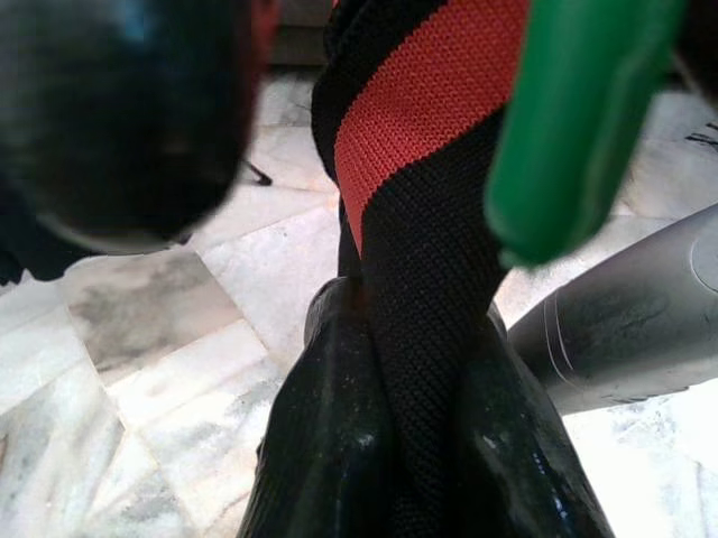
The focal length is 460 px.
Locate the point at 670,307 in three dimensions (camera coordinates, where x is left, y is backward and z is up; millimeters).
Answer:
(-167, -247, -22)

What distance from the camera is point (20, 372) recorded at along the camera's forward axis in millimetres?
988

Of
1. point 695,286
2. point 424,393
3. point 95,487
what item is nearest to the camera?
point 424,393

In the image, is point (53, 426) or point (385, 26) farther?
point (53, 426)

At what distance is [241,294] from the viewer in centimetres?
105.3

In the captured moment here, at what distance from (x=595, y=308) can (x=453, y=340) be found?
0.26 m

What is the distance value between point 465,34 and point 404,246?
0.099 feet

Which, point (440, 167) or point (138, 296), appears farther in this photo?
point (138, 296)

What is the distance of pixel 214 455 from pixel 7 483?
40.0 centimetres

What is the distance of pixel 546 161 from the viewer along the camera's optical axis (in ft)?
0.20

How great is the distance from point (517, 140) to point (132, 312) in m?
1.14

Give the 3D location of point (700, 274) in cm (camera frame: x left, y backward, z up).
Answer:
(-17.6, -23.7, -0.3)

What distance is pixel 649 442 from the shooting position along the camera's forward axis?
797mm

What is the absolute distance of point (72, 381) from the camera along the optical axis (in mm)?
964

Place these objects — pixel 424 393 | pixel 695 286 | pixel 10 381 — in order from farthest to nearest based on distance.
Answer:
1. pixel 10 381
2. pixel 695 286
3. pixel 424 393

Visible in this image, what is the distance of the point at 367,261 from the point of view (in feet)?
0.22

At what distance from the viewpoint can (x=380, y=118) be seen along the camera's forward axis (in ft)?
0.22

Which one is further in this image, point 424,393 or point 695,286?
point 695,286

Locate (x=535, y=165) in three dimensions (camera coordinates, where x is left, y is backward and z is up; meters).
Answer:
(-0.024, -0.062, 0.014)

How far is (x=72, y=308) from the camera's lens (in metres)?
1.07

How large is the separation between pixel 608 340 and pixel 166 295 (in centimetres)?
100.0

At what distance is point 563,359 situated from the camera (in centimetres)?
30.0

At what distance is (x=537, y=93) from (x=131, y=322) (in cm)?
112.7
